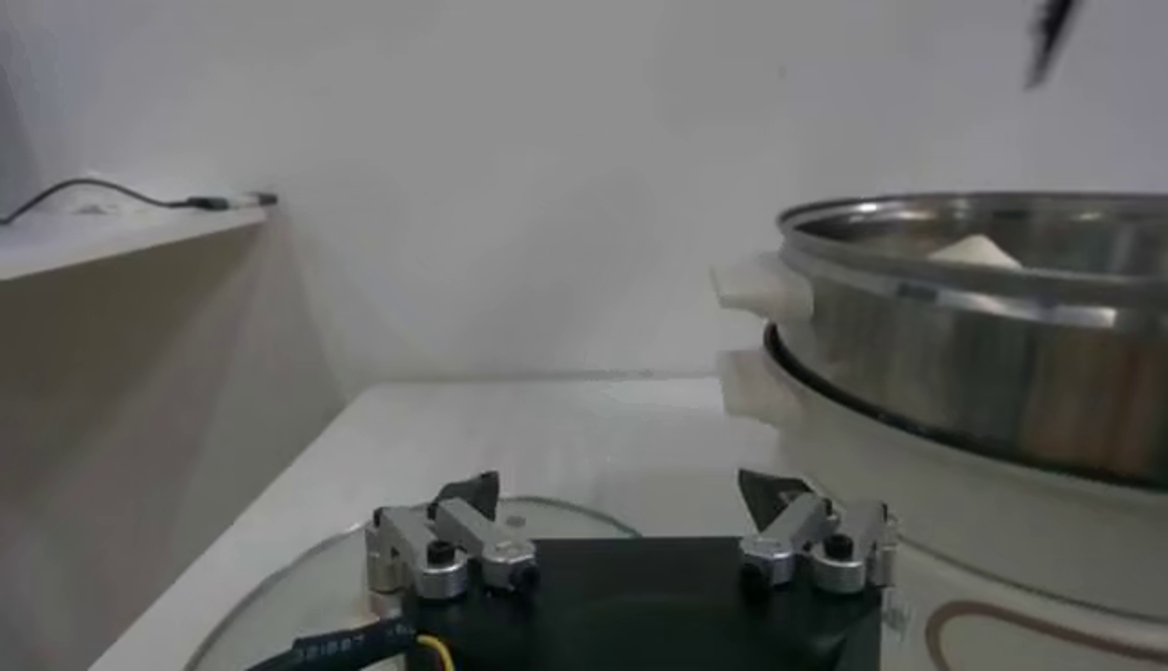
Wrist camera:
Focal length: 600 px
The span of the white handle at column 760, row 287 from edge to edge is 4.5cm.
